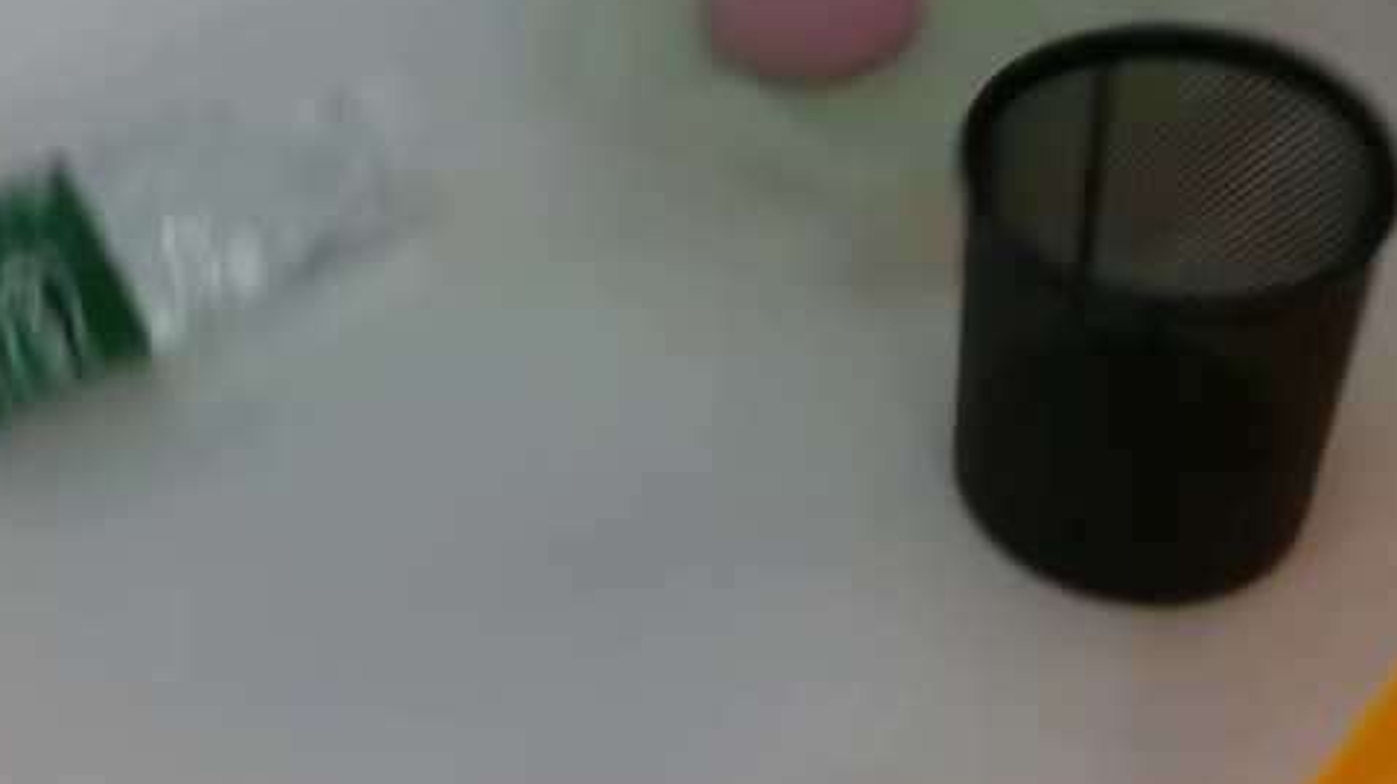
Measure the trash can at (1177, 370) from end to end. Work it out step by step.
True size ~ 12.5 cm
Opposite edges: (1172, 602), (1185, 28)
Size in the image = sqrt((1185 - 1172)**2 + (602 - 28)**2) = 574 px
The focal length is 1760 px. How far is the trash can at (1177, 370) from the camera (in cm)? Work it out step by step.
Depth = focal length * true size / size in the image = 1760 * 12.5 / 574 = 38.3 cm
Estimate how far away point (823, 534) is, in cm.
41.0
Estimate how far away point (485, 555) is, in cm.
41.6
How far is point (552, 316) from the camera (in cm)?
47.0
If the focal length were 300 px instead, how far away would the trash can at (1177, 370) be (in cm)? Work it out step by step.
Depth = focal length * true size / size in the image = 300 * 12.5 / 574 = 6.5 cm
